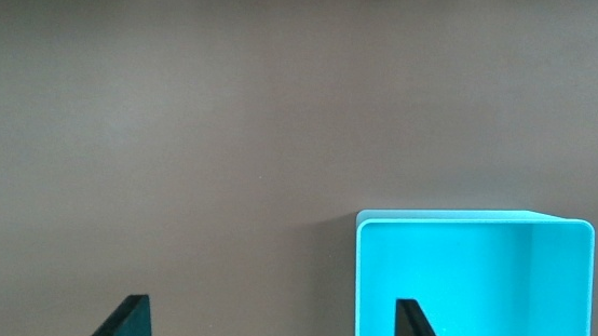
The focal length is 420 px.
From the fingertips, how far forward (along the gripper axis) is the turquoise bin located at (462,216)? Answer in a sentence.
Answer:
Projected onto the approach axis, the distance from the fingertips to the turquoise bin located at (462,216) comes to 28.7 centimeters.
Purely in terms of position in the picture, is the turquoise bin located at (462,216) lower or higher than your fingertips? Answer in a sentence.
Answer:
The turquoise bin located at (462,216) is higher in the picture.
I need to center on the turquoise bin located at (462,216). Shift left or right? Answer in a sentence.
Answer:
To bring the tool in line with the turquoise bin located at (462,216), nudge it right.
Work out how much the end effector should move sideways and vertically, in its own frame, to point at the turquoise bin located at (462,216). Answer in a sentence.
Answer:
The alignment correction needed for the turquoise bin located at (462,216) in the gripper's frame is 18.7 centimeters right and 4.1 centimeters down.
